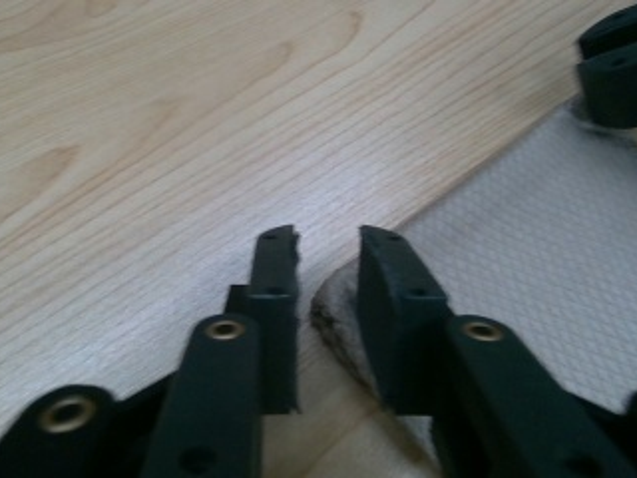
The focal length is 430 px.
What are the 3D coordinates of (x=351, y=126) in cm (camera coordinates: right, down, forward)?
(1.0, -3.7, 14.3)

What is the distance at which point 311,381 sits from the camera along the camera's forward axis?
0.341 feet

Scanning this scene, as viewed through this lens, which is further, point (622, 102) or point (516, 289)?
point (622, 102)

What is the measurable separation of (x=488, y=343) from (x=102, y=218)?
10.1 cm

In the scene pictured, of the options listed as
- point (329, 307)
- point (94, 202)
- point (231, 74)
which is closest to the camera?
point (329, 307)

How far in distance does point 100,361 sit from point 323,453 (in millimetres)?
56

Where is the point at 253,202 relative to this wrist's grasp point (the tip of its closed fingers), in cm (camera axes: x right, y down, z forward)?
(-2.0, -1.8, 1.1)

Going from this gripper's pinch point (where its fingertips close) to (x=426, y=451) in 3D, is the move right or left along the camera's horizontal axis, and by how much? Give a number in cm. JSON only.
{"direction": "right", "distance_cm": 2.3}

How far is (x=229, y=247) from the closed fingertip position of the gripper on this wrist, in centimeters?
2.6

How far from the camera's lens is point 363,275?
0.294 feet

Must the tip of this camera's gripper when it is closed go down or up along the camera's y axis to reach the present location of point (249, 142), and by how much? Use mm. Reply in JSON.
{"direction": "up", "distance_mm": 38}

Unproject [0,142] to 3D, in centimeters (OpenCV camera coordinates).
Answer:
(-9.6, -2.9, 12.3)

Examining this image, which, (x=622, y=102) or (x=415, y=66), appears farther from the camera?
(x=415, y=66)

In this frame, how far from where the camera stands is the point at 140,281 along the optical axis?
0.109m

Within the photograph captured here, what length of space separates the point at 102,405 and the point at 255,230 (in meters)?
0.069

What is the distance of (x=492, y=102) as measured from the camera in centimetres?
15.6

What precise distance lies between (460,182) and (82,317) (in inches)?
4.48

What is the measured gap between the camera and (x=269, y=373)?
0.076 metres

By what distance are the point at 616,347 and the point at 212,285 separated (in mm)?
93

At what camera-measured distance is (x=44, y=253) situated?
0.109 metres

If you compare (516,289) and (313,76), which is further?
(313,76)

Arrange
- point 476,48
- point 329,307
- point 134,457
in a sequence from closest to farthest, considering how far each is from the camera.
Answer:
point 134,457
point 329,307
point 476,48

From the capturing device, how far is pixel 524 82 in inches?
6.42

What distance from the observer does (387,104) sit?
0.490ft

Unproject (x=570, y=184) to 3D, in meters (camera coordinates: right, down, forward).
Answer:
(0.069, -0.015, 0.124)

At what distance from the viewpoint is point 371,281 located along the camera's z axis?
0.278ft
